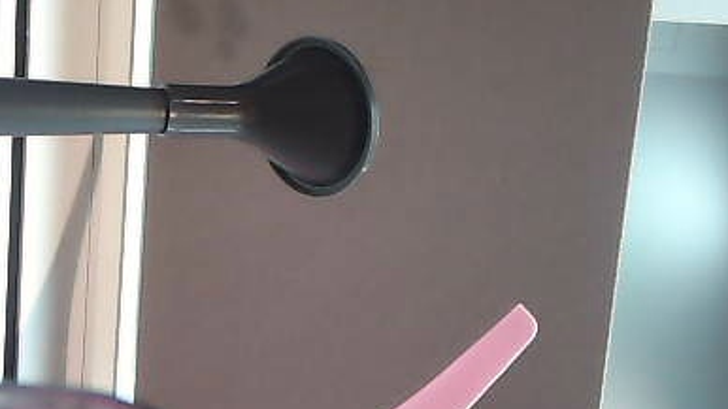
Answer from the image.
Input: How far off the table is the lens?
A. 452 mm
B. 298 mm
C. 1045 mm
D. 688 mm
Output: B
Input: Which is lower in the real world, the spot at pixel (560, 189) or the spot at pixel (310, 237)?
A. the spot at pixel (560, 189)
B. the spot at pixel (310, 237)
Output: B
